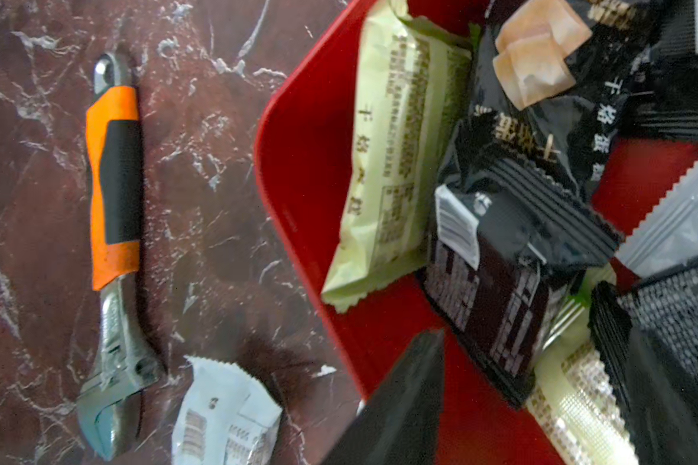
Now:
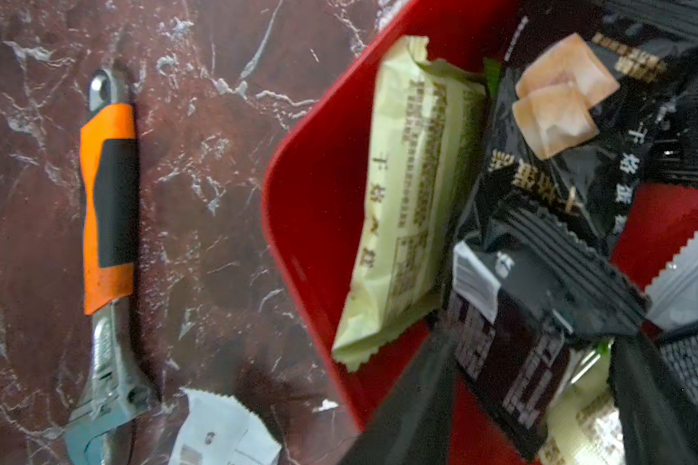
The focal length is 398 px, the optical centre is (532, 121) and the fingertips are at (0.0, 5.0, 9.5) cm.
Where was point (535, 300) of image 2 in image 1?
[512, 238]
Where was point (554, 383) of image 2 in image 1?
[535, 324]
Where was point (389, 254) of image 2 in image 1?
[375, 203]
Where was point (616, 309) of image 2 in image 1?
[589, 243]
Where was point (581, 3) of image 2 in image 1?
out of view
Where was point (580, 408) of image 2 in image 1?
[565, 357]
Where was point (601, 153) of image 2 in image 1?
[578, 104]
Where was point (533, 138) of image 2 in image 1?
[512, 89]
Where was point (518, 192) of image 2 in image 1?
[499, 143]
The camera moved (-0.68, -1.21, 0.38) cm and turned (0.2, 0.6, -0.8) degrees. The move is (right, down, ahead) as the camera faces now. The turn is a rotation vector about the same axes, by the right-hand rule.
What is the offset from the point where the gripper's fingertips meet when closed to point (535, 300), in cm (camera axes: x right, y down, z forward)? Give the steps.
In image 1: (512, 238)
Lens distortion: small
With the camera's turn undone = (512, 238) rotated by (-0.2, -0.6, 0.8) degrees = (506, 239)
Parallax in y = 239 − 300 = -61 px
Pixels from centre = 239 − 121 = 118 px
Depth = (focal length × move down − pixels from centre × move ahead) ÷ parallax = (398 × (-1.21) − 118 × 0.38) ÷ (-61) = (-481.58 − 44.84) ÷ (-61) = -526.42 ÷ (-61) = 8.6 cm
Right of the camera ≈ 0.1 cm
Down from the camera ≈ 3.6 cm
Offset = (right, down, depth) − fingertips = (0.1, 3.6, 8.6) − (0.0, 5.0, 9.5) = (0.1, -1.4, -0.9) cm
Between the fingers? maybe
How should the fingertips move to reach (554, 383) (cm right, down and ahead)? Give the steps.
In image 1: (535, 324)
Lens distortion: small
With the camera's turn undone = (535, 324) rotated by (-0.2, -0.6, 0.8) degrees = (528, 326)
Parallax in y = 326 − 383 = -57 px
Pixels from centre = 326 − 121 = 205 px
Depth = (focal length × move down − pixels from centre × move ahead) ÷ parallax = (398 × (-1.21) − 205 × 0.38) ÷ (-57) = (-481.58 − 77.9) ÷ (-57) = -559.48 ÷ (-57) = 9.8 cm
Right of the camera ≈ 0.5 cm
Down from the camera ≈ 6.1 cm
Offset = (right, down, depth) − fingertips = (0.5, 6.1, 9.8) − (0.0, 5.0, 9.5) = (0.5, 1.1, 0.3) cm
Between the fingers? maybe
